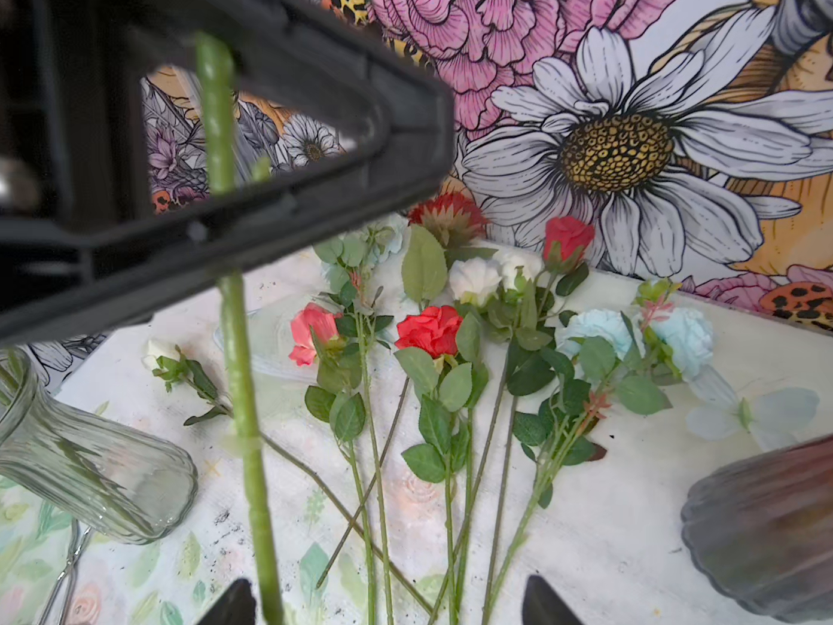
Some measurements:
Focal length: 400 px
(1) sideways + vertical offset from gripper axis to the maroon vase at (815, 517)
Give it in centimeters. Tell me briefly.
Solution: You'd move 23.4 centimeters to the right and 7.9 centimeters down.
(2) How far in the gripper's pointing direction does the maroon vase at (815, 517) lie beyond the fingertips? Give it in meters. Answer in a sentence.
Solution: The remaining forward travel before the fingers are even with the maroon vase at (815, 517) is 0.101 meters.
